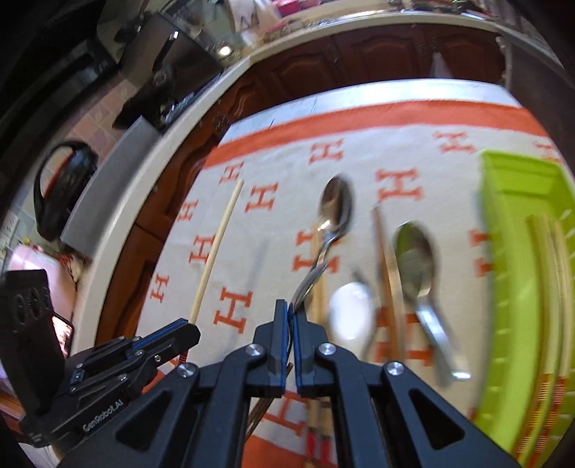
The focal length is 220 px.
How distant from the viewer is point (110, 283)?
32.0 cm

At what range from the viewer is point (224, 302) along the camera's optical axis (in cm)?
23.2

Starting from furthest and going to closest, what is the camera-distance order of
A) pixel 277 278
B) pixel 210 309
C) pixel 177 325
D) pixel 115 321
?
pixel 115 321
pixel 210 309
pixel 277 278
pixel 177 325

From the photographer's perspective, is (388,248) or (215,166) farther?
(215,166)

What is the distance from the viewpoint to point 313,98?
40.2cm

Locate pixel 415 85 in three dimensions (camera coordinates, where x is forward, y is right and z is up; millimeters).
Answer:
(291, 236, 283)

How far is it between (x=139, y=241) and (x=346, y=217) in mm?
414

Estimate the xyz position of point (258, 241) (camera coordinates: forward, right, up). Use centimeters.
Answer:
(25.5, -3.3, -0.8)

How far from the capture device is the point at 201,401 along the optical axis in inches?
2.31

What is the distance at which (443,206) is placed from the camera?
0.171 m

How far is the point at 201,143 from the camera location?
0.542 metres

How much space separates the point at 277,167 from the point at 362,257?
19.2 cm

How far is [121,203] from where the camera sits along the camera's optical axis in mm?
360

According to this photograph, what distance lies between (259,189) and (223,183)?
96 mm

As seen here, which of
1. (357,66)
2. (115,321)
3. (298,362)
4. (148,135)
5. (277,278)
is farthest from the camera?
(357,66)

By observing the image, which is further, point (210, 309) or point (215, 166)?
point (215, 166)

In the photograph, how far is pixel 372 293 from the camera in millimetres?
166

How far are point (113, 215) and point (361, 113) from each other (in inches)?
20.32

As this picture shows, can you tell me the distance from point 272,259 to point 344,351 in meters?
0.162

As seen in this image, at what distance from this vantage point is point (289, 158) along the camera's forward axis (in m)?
0.311

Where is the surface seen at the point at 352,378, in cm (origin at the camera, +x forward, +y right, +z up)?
(6.0, 2.2, -4.8)

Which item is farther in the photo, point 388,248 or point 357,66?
point 357,66

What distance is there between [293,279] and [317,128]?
0.244m
